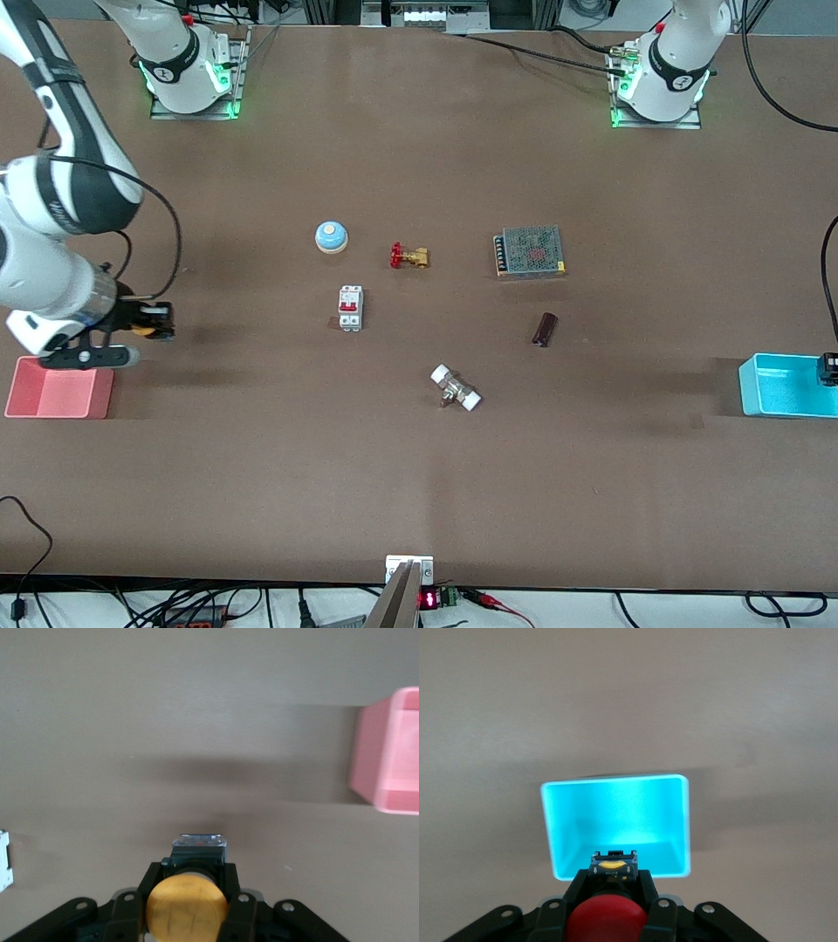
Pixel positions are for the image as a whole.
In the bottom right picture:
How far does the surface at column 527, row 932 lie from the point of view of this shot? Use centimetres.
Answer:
10.4 centimetres
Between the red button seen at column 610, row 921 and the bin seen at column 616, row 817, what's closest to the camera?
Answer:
the red button
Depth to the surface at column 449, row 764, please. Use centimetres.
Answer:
32.2 centimetres
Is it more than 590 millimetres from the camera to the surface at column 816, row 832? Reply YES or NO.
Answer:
NO
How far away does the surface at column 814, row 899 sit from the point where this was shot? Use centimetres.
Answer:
33.4 centimetres
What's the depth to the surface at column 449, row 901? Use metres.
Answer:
0.361 metres
